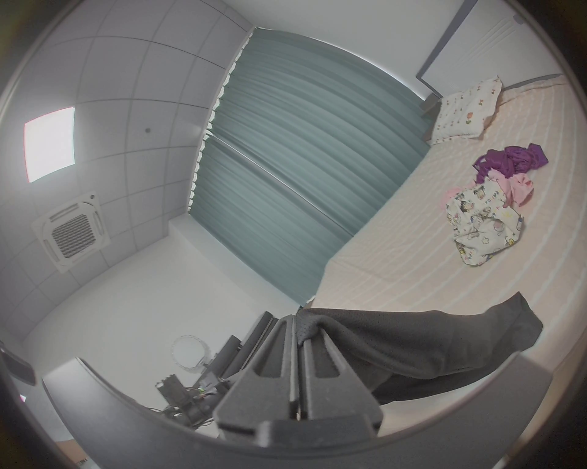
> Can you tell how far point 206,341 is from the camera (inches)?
73.3
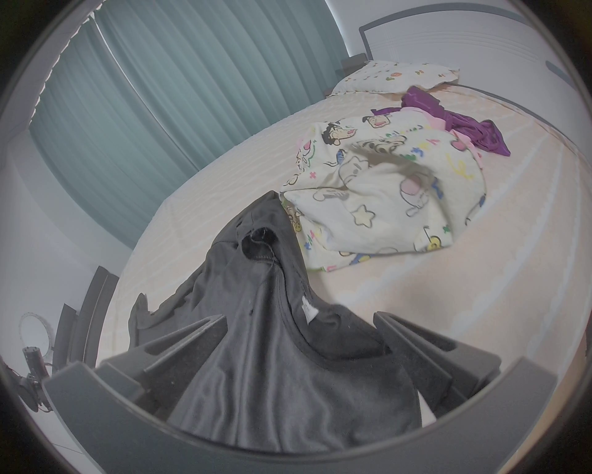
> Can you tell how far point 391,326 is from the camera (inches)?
2.8
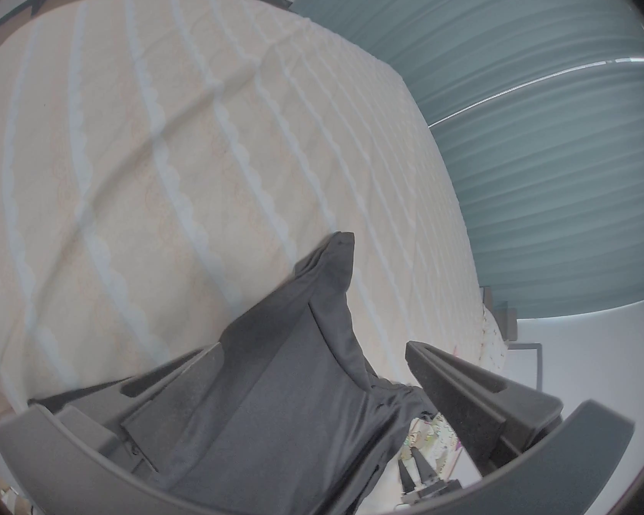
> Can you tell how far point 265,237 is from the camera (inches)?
7.4
